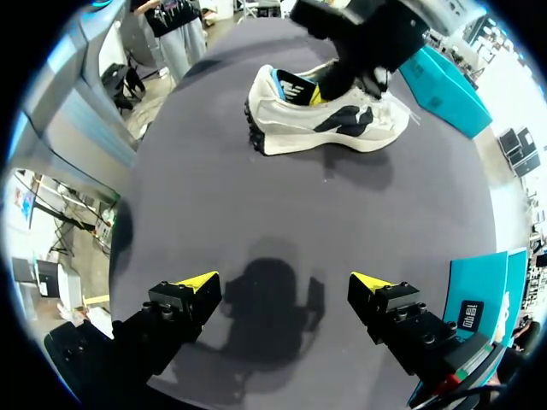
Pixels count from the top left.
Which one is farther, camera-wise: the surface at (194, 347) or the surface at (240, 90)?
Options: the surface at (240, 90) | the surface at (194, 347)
the surface at (240, 90)

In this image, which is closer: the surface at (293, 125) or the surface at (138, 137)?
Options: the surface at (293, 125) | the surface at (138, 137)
the surface at (293, 125)

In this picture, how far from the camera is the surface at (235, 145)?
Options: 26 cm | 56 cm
26 cm

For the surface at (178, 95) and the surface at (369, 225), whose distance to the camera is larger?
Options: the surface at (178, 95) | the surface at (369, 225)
the surface at (178, 95)

